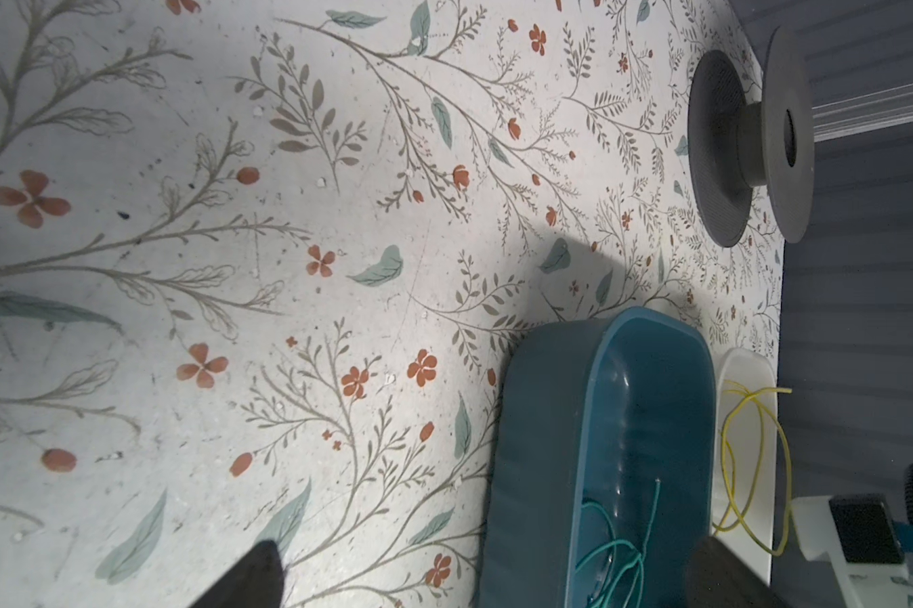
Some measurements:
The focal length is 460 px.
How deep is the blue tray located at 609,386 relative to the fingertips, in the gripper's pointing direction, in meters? 0.202 meters
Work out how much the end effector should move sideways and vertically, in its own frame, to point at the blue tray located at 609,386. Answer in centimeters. 9.0 centimeters to the right, 10.5 centimeters down
